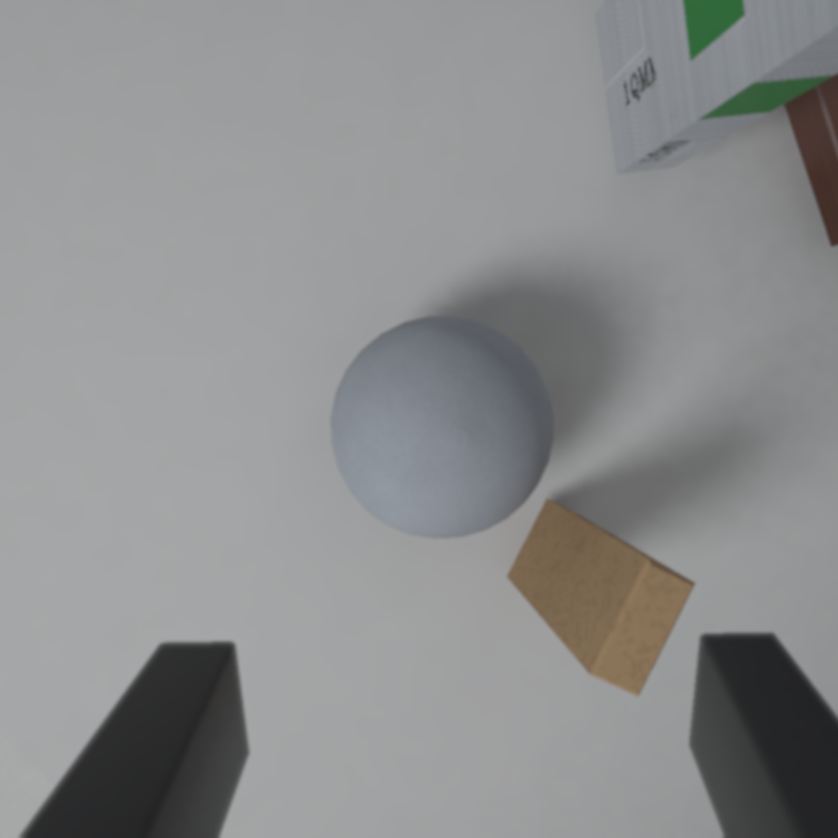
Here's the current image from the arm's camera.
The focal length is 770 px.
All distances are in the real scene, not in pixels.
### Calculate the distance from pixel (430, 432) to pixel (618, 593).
Around 5.3 cm.

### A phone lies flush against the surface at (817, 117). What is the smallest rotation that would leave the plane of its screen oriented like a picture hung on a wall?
Around 1°.

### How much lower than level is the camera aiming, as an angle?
Around 82°.

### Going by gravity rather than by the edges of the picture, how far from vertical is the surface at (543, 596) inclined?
Around 0°.

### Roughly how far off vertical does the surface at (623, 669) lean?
Around 90°.

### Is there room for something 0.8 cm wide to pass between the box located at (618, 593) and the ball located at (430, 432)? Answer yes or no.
Yes.

